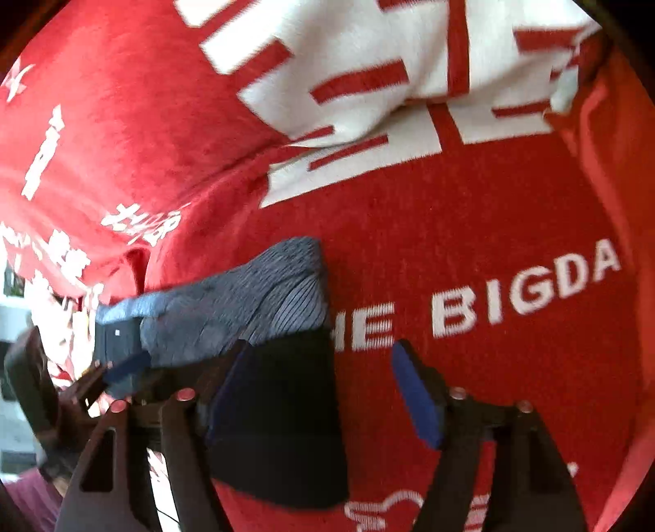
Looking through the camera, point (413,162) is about 16.7cm away.
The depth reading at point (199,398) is 6.9cm.
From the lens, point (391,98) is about 14.7cm away.
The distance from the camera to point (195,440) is 5.4cm.
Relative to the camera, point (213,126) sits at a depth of 16.5cm.
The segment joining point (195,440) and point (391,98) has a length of 22.1cm.
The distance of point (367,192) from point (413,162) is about 4.4cm.
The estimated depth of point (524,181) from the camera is 12.5cm.
